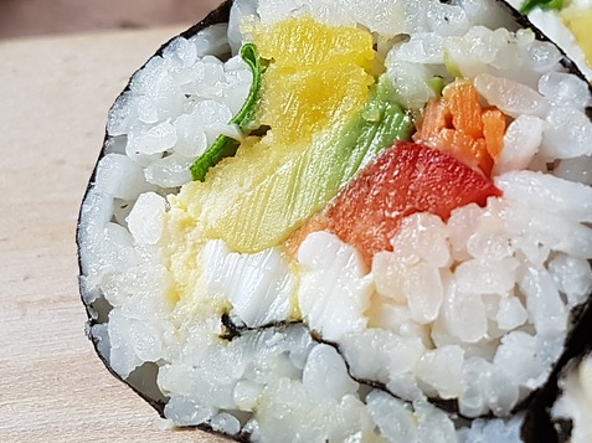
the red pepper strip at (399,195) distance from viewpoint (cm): 15.9
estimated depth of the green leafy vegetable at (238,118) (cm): 16.5
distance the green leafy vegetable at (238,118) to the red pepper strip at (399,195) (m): 0.017
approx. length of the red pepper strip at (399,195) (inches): 0.7
